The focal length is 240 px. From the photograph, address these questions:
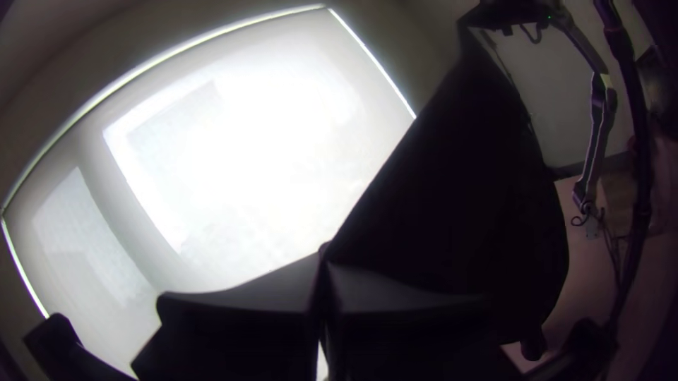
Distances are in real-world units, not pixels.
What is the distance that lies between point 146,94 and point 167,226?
0.463 meters

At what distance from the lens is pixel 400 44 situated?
1285 millimetres

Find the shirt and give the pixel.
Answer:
(465,205)

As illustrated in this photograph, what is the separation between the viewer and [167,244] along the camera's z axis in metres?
0.615

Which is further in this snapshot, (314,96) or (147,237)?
(314,96)

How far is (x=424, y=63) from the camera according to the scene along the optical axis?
1.374 metres

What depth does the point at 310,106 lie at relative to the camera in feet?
2.994

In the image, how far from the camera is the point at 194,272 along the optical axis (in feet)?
2.095

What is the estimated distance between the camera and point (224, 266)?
685mm

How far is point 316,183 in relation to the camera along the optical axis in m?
0.871

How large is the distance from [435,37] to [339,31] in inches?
34.26

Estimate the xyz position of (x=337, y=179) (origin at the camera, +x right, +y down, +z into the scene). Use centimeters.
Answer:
(6.0, -5.9, 91.5)

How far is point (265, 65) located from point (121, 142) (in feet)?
1.997

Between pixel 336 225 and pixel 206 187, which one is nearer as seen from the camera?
pixel 206 187

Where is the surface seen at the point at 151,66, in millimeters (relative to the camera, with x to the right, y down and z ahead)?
(-619, -468, 632)

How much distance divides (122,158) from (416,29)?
6.402 ft

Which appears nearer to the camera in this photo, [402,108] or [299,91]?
[299,91]

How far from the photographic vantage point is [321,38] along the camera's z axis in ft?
3.292
